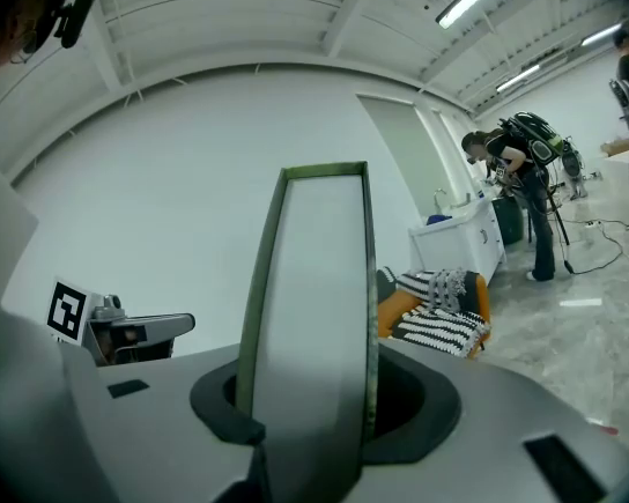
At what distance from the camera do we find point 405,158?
5.958 feet

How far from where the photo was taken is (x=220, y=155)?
99.3 centimetres

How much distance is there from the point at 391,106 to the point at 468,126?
279.9 cm

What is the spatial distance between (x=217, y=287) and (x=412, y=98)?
3588 mm

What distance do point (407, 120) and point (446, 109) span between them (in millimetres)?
1829

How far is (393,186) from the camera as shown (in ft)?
4.674

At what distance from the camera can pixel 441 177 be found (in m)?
2.060

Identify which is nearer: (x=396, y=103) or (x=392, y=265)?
(x=392, y=265)

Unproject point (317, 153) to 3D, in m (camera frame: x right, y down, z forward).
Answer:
(0.016, -0.745, 1.221)

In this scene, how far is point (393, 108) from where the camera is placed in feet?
6.416

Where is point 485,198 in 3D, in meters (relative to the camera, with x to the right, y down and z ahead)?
(1.635, -0.513, 1.214)

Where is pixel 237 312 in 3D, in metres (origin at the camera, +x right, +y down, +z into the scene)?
(-0.428, 0.340, 0.907)

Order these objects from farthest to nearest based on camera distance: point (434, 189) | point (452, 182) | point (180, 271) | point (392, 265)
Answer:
point (452, 182)
point (434, 189)
point (392, 265)
point (180, 271)

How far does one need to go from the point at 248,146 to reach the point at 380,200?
1.091m

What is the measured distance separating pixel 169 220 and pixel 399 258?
1624 mm

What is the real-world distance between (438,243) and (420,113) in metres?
2.609

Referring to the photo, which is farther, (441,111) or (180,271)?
(441,111)

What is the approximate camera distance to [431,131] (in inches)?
86.35

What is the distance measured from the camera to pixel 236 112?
1.060 m

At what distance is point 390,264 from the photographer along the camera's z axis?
1.289 metres

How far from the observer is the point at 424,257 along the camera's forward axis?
1.349 m

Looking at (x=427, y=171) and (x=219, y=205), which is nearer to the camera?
(x=219, y=205)

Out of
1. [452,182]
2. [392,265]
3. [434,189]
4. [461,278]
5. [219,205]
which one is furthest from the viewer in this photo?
[452,182]
